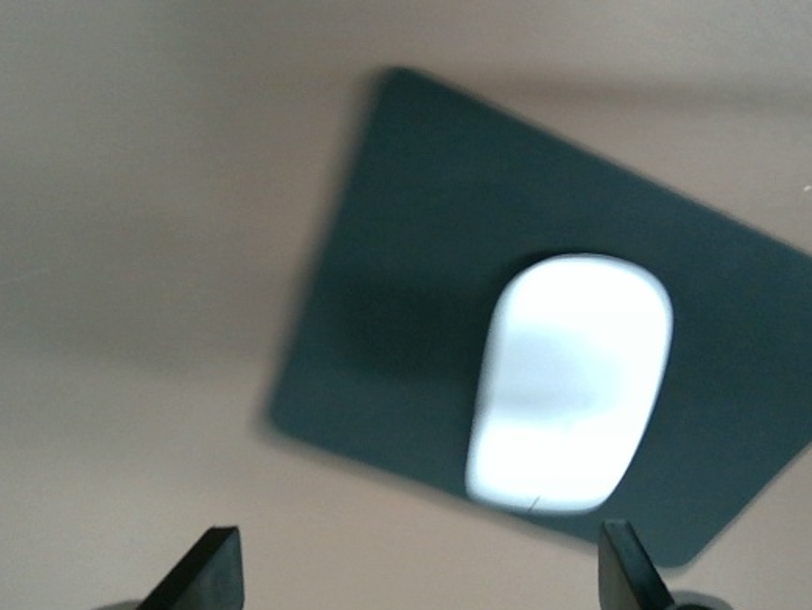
- forward fingertip travel left to the mouse @ (571, 383): 5.9 cm
- in-plane offset from the gripper axis to the mouse @ (571, 383): 5.0 cm to the right, then 2.9 cm up
